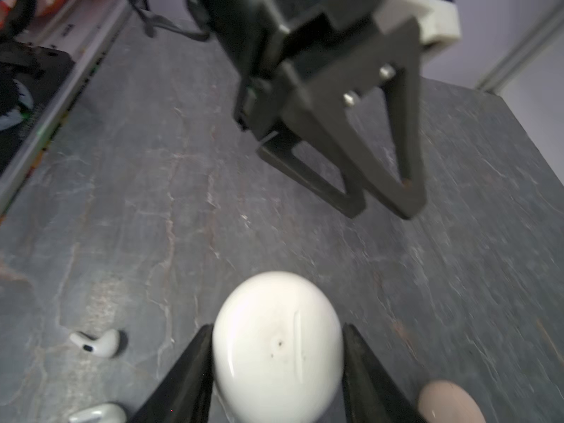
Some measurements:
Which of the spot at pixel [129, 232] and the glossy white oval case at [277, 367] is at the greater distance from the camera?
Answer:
the spot at pixel [129, 232]
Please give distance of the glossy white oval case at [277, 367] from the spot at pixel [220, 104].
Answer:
11.6 in
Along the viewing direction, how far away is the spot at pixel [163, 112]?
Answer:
10.7 in
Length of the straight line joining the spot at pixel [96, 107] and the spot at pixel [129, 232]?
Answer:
6.1 in
